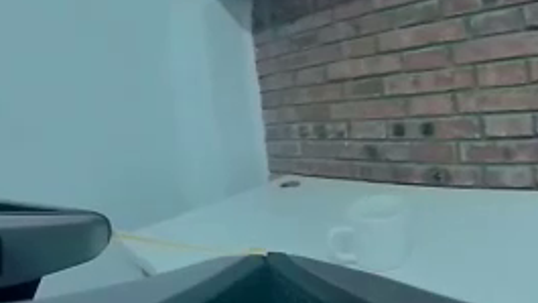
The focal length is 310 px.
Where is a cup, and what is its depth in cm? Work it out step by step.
Position in the image: (372, 243)
Opposite edges: (329, 233), (407, 233)
Span in the image = 407 - 329 = 78 px
Real span ≈ 11.5 cm
Depth = focal length * real span / span in the image = 310 * 11.5 / 78 = 45.7 cm
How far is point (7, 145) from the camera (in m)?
0.688
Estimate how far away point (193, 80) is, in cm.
103.5
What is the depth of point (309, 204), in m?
0.753
